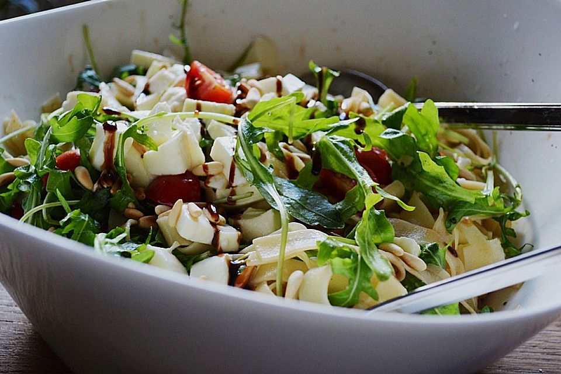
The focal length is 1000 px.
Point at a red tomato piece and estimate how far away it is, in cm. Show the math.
Location: (174, 189)
Opposite edges: (145, 191), (200, 186)
Size in pixels = √((200 - 145)² + (191 - 186)²) = 55 px
True size ≈ 2.3 cm
Depth = focal length × true size / size in pixels = 1000 × 2.3 / 55 = 41.8 cm
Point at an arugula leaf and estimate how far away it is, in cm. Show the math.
Location: (263, 184)
Opposite edges: (243, 120), (280, 295)
Size in pixels = √((280 - 243)² + (295 - 120)²) = 179 px
True size ≈ 7.2 cm
Depth = focal length × true size / size in pixels = 1000 × 7.2 / 179 = 40.2 cm
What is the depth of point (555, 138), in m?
0.453
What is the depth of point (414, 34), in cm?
53.2
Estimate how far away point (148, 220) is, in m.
0.404
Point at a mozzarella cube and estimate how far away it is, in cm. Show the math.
Location: (175, 155)
Opposite edges: (146, 168), (198, 144)
Size in pixels = √((198 - 146)² + (168 - 144)²) = 57 px
True size ≈ 2.3 cm
Depth = focal length × true size / size in pixels = 1000 × 2.3 / 57 = 40.4 cm
